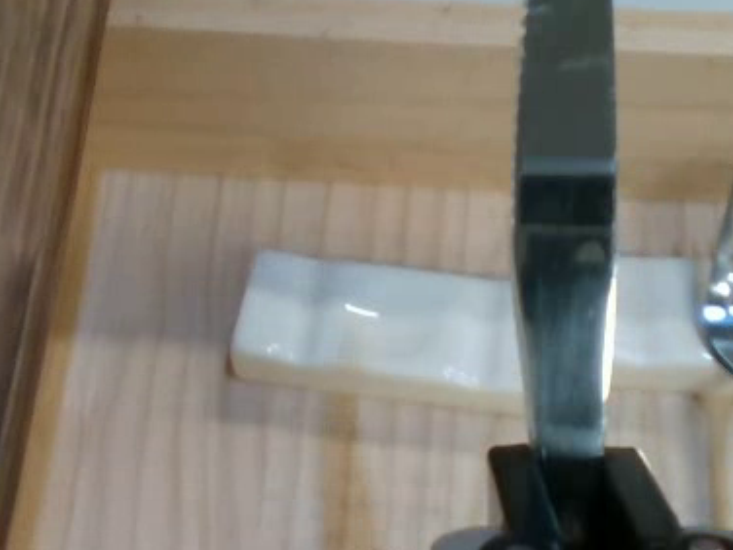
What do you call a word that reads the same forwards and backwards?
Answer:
A palindrome
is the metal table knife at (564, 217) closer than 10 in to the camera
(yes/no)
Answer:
Yes
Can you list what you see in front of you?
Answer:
A knife, a glossy oblong rest, part of a shiny metal utensil, wooden surfaces and a black gripper
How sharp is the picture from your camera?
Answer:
Rather blurry and soft
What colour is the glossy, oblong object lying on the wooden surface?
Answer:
It is white.
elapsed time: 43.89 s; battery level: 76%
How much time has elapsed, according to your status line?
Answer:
The elapsed time is 43.89 s.
